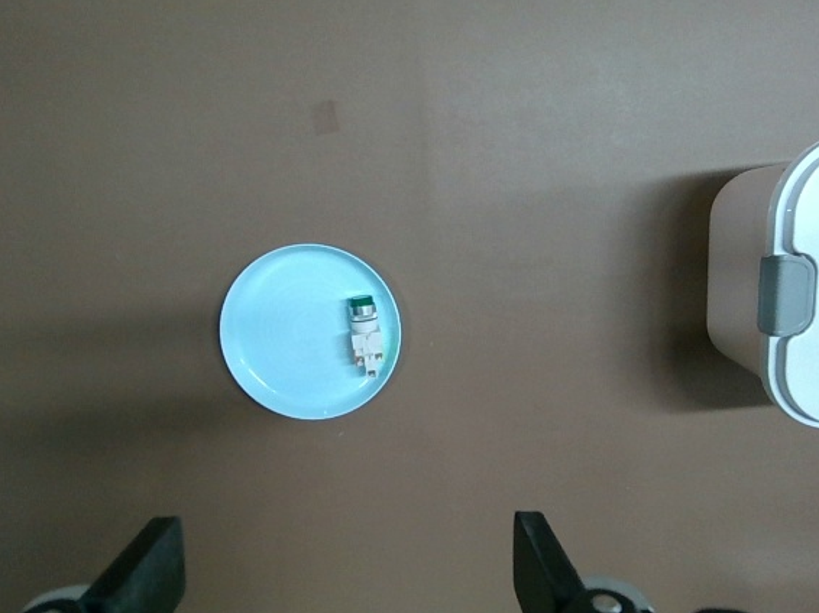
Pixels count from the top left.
Q: What is the position of the small white-and-green component relative to the gripper's fingertip point, as x, y, z in centimeters with camera axes x right, y down, z forward?
A: (-1.2, -4.2, 39.2)
